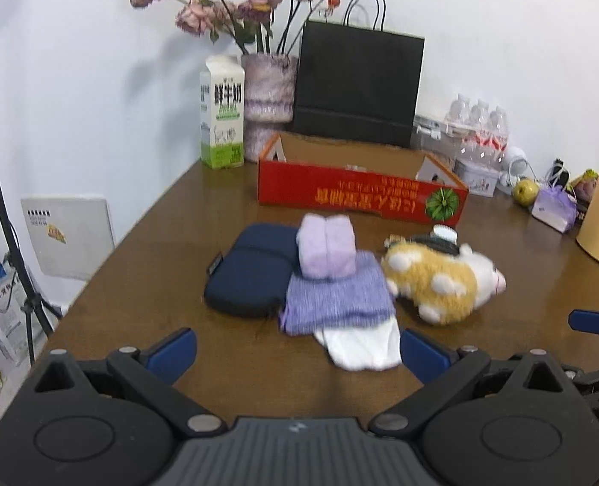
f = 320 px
Prompt: depth from camera for the spot at pixel (349,57)
Answer in cm. Format: JSON
Response: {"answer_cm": 56.7}

Prompt: Tell me the distance between the desk near (151,267) and the milk carton near (222,113). Answer in cm. Format: JSON
Response: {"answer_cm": 37.6}

Prompt: Tell me how far into the scene the purple knit cloth near (335,297) sits, measured from the camera. Answer in cm. Format: JSON
Response: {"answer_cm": 27.3}

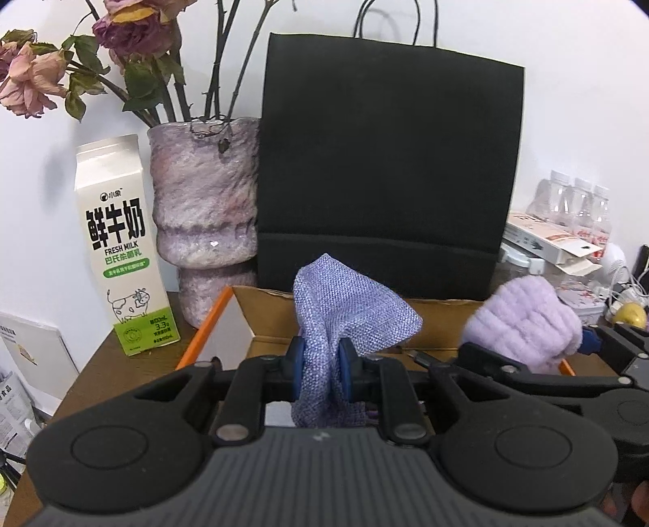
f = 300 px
Prompt: depth from camera for the open cardboard box near (260,320)
Answer in cm. Format: JSON
Response: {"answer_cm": 32.1}

Prompt: Tell me the distance between the milk carton near (122,247) and the open cardboard box near (260,320). Answer in cm. Format: JSON
Response: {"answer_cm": 16.5}

Prompt: Tell me how far into the scene the milk carton near (122,247) sits, measured from the camera. Answer in cm. Format: JSON
Response: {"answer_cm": 24.4}

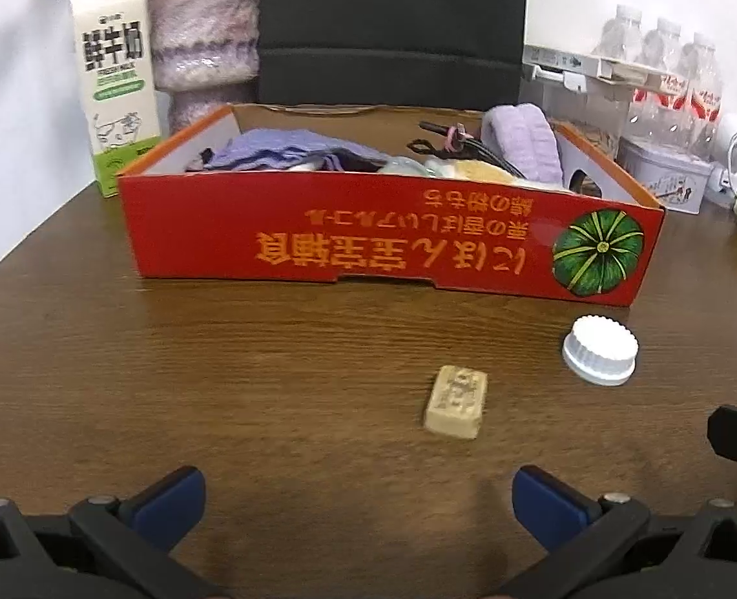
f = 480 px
Prompt: depth from camera for the red cardboard box near (389,238)
Answer in cm. Format: JSON
Response: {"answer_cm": 26.5}

Prompt: Tell me the distance between the white ridged cap near (601,349) and the milk carton near (115,80). Answer in cm. Format: JSON
Response: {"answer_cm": 45.1}

Prompt: Tell me how far into the scene the spot at pixel (703,111) sits, measured from the camera. Answer in cm. Format: JSON
Response: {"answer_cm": 47.2}

